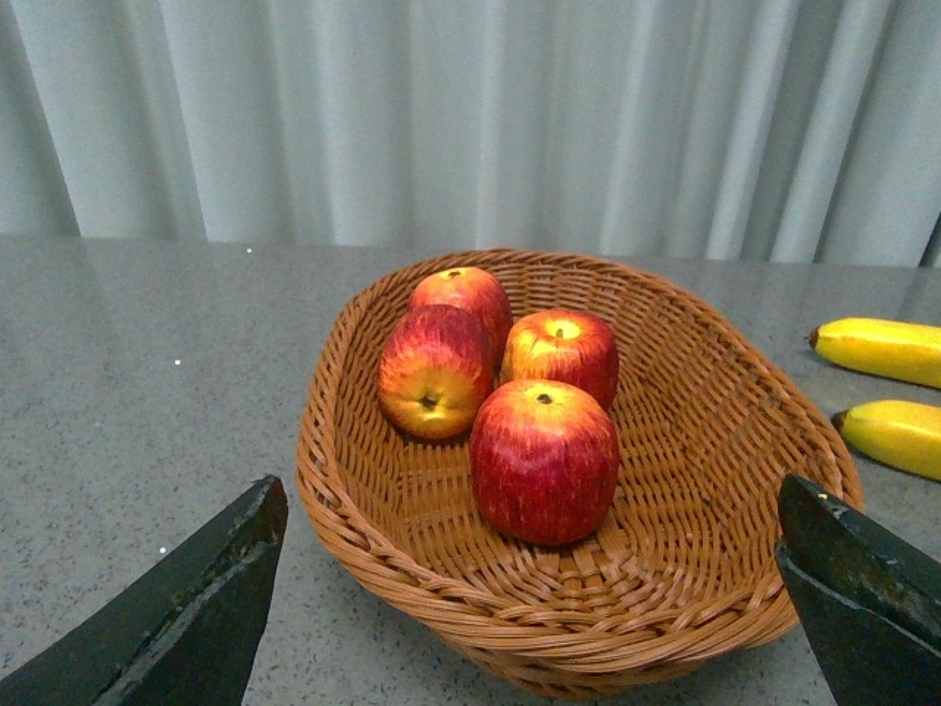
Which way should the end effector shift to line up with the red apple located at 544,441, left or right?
Right.
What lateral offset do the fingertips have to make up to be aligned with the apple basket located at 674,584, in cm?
Right 7.8 cm.
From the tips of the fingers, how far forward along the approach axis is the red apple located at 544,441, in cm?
11.8 cm.
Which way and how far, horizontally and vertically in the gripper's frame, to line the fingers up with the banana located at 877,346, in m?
Right 0.287 m, down 0.132 m.
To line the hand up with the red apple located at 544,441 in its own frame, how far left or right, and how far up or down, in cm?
Right 2.2 cm, down 8.2 cm.
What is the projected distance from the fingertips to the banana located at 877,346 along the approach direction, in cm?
29.3 cm.
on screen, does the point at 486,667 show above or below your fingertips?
Below.
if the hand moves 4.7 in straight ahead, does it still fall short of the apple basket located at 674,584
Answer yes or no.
No.
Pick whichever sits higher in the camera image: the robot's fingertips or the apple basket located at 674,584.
The robot's fingertips.
